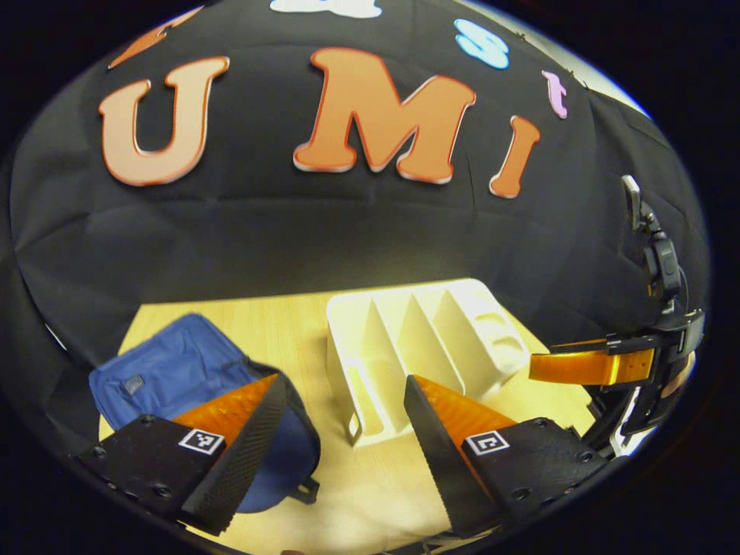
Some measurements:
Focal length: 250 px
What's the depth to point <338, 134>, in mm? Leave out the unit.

371

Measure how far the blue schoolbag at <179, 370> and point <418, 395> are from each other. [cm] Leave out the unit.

36.9

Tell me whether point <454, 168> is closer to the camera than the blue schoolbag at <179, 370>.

no

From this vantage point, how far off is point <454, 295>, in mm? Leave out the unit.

445

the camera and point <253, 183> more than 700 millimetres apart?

no

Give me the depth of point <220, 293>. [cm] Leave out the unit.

54.8

